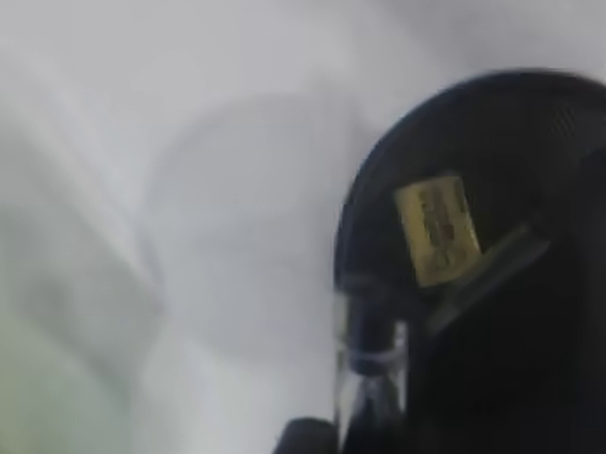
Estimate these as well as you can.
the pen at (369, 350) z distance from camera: 0.105m
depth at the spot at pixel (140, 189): 0.285m
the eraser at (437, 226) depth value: 0.262m
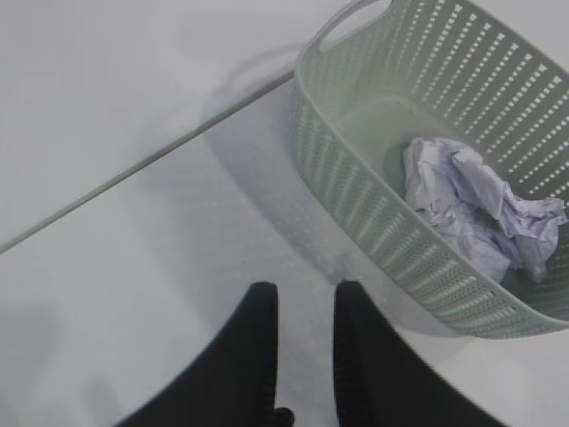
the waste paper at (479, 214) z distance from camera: 0.341m
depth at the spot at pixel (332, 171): 0.291m
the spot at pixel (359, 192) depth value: 0.278m
